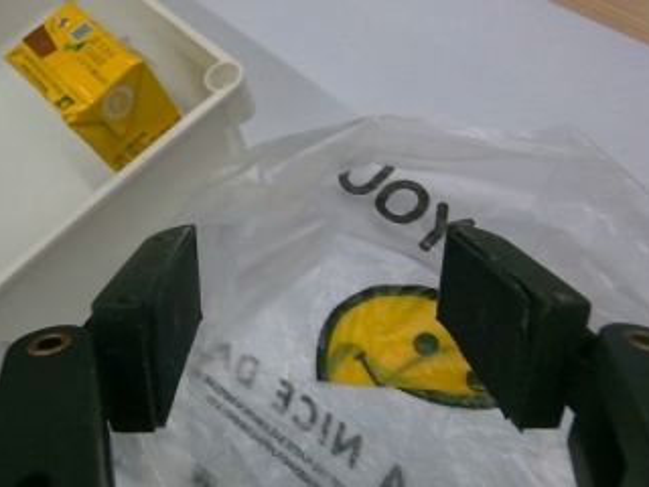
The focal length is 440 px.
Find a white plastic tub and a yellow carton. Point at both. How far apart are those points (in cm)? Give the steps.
White plastic tub: pixel (23, 222), depth ≈ 29.7 cm
Yellow carton: pixel (92, 76), depth ≈ 17.7 cm
Difference in the image plane ≈ 11.5 cm
Depth difference = 29.7 − 17.7 = 12.0 cm
Total distance = √(difference in the image plane² + depth difference²) = √(11.5² + 12.0²) = 16.6 cm
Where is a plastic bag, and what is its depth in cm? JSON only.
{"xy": [327, 212], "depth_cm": 24.3}
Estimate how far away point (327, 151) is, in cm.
17.4
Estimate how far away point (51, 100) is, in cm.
17.6
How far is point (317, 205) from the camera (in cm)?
24.4
